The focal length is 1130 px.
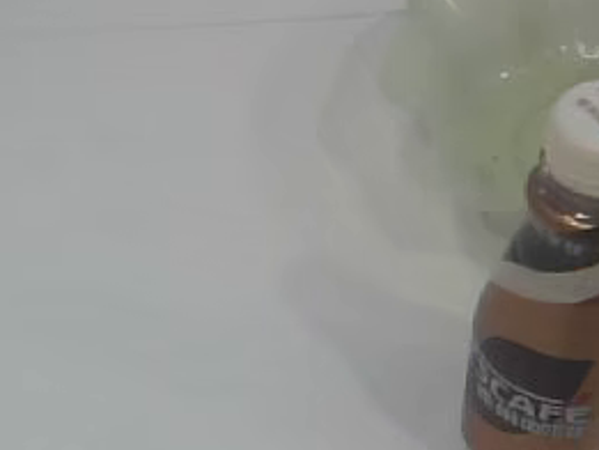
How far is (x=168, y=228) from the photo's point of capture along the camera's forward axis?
1.699 feet

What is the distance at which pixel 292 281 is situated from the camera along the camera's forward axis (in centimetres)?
49.4

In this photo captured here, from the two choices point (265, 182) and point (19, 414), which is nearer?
point (19, 414)

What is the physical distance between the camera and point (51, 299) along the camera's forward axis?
0.49 m

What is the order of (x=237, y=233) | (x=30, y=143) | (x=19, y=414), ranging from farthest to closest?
1. (x=30, y=143)
2. (x=237, y=233)
3. (x=19, y=414)

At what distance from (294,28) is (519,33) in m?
0.12

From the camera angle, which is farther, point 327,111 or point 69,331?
point 327,111

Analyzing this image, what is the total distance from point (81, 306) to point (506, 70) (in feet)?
0.79

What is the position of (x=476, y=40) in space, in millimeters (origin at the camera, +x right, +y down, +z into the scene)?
(85, -89, 556)

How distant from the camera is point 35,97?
0.58m

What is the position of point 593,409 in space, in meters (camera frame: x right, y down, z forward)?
(0.095, 0.060, 0.369)

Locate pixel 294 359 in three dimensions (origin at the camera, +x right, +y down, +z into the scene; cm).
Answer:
(-0.2, 5.6, 46.5)

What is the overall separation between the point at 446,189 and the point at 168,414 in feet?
0.56

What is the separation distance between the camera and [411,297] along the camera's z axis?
1.588 feet

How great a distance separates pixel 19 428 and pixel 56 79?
0.22 metres

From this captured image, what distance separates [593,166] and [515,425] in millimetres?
111

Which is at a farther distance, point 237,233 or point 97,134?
point 97,134

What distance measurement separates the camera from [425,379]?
45.5cm

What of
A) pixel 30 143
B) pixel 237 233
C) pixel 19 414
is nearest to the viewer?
pixel 19 414

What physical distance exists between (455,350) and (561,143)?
169 millimetres

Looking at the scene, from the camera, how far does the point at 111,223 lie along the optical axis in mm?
522

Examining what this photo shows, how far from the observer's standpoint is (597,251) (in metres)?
0.33

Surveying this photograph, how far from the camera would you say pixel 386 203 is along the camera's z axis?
0.52 m
